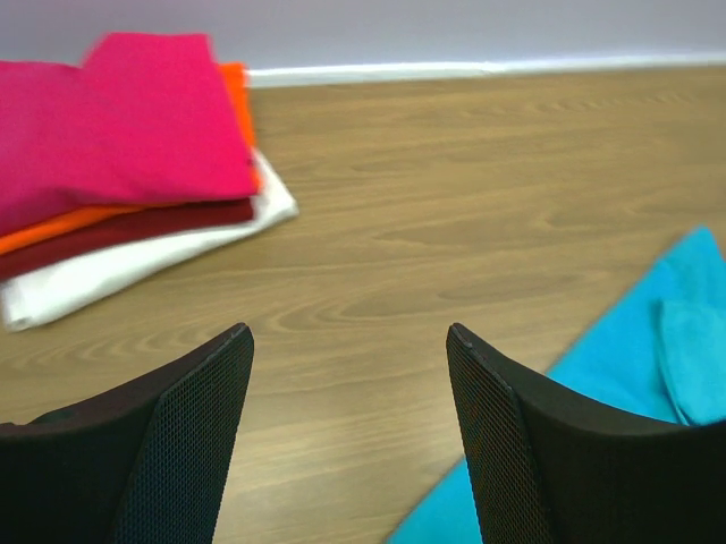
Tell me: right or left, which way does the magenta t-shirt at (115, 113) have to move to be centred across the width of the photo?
right

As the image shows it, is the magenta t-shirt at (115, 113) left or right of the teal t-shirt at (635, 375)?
left

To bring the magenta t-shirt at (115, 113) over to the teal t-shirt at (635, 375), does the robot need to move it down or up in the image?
down

